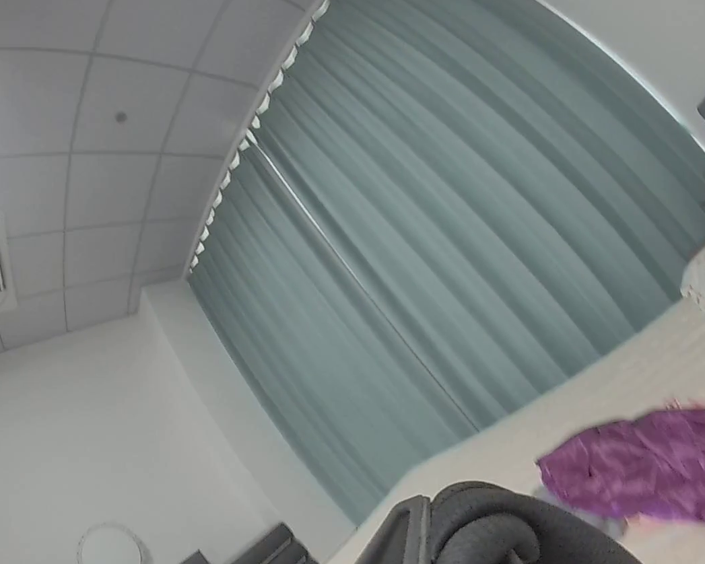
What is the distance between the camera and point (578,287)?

130.7 centimeters

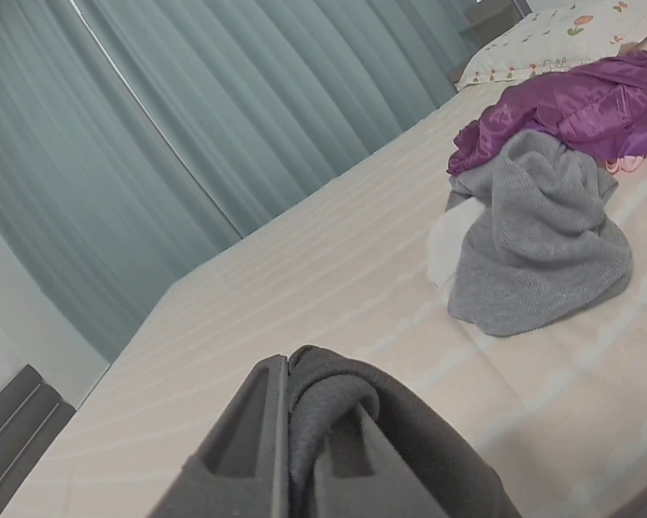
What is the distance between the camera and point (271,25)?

110.0 centimeters

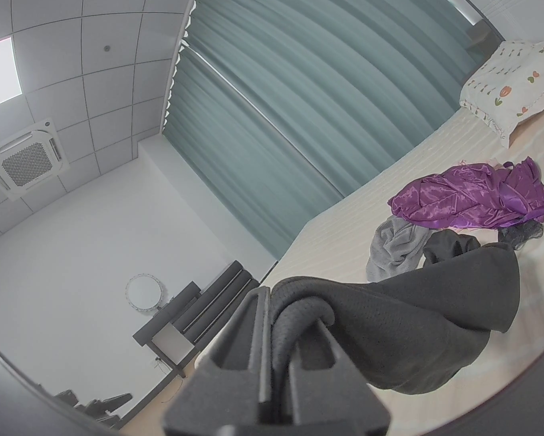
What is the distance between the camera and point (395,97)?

117.5 centimeters

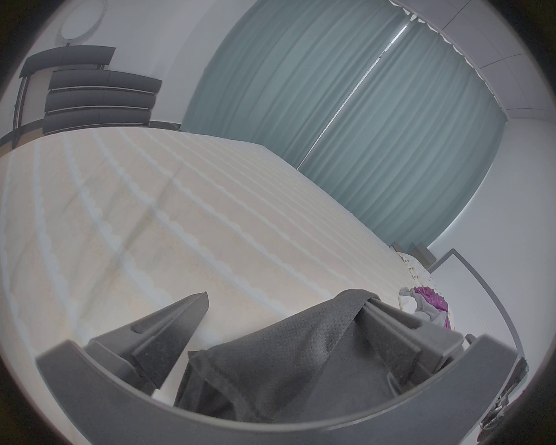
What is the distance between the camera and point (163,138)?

33.6 centimeters

